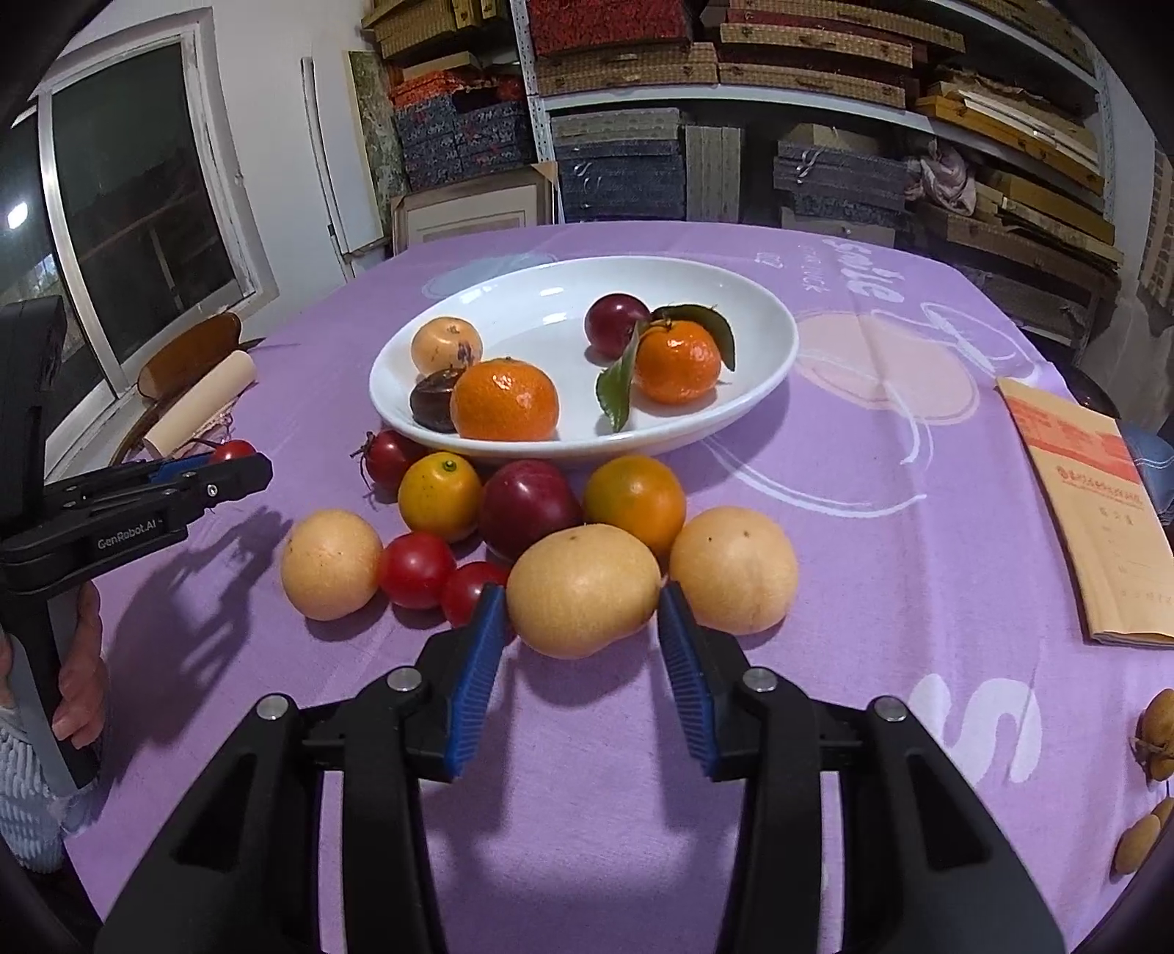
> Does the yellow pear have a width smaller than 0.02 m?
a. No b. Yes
a
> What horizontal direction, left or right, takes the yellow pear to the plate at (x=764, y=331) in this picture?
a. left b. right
b
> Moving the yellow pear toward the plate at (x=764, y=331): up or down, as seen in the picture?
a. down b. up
b
